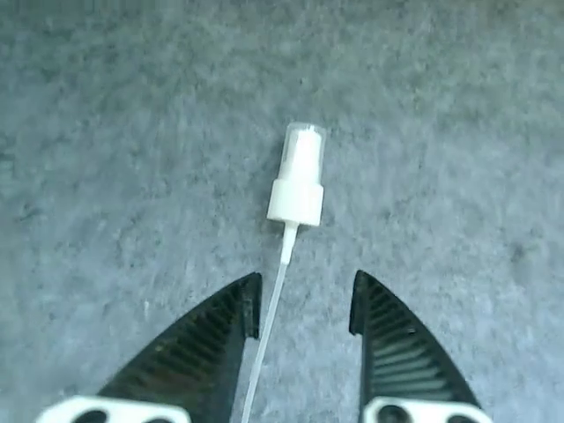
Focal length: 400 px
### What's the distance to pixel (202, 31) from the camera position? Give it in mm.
178 mm

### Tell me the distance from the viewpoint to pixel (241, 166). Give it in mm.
180 mm

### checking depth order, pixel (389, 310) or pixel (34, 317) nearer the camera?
pixel (389, 310)

